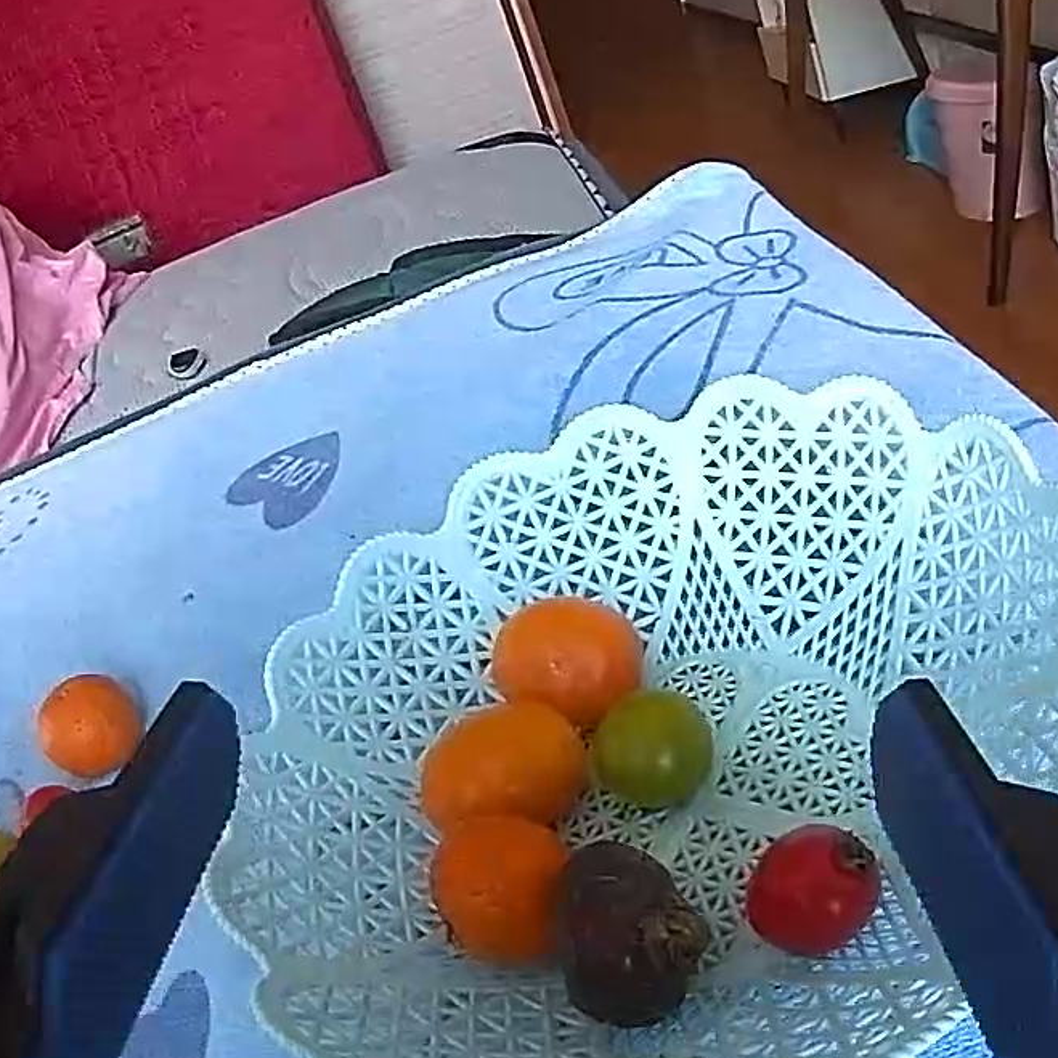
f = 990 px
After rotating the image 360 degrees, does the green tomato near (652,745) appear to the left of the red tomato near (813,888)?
Yes.

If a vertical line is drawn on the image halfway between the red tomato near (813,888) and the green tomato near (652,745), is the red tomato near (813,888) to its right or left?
Right.

